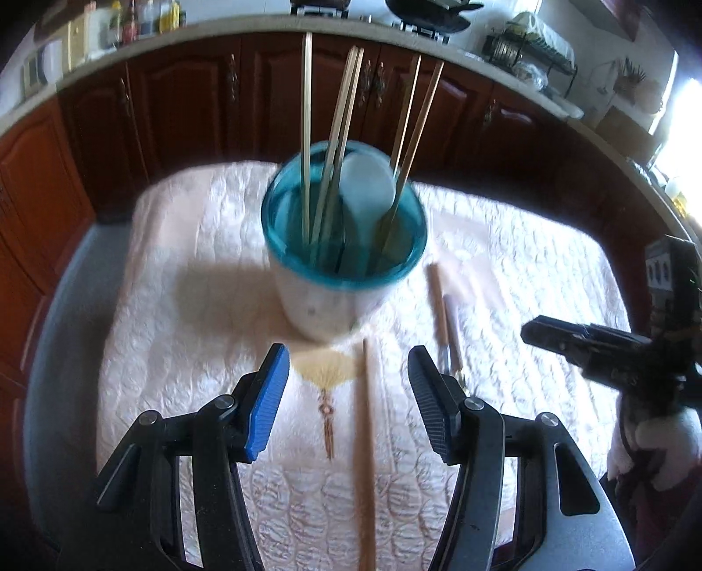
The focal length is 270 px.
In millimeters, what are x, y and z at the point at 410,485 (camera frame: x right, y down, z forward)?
(53, 167, 180)

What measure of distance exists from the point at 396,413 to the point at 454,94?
0.90 m

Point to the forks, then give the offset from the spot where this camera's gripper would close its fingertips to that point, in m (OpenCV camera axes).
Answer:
[453, 323], offset (0.119, 0.006, 0.156)

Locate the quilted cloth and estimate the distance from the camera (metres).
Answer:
[198,272], 0.250 metres

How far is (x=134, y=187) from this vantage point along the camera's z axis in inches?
30.31

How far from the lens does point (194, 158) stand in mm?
755

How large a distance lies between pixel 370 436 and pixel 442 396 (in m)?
0.15

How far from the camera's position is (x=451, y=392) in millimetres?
84

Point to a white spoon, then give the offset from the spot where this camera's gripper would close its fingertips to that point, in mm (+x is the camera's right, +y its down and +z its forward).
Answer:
(367,189), offset (16, -112, 74)

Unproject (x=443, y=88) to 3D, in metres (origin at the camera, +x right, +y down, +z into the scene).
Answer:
(0.301, -0.621, 0.639)

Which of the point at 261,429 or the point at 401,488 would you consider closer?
the point at 261,429

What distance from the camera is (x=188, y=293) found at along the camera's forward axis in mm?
239

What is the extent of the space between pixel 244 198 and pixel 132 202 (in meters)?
0.97

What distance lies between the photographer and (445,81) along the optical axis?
616 millimetres

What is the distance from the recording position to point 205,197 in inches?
10.94

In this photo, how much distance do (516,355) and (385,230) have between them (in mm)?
226

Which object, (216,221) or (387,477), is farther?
(216,221)

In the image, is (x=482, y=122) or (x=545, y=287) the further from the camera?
(x=482, y=122)

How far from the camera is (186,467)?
0.15 metres

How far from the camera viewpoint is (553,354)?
282mm
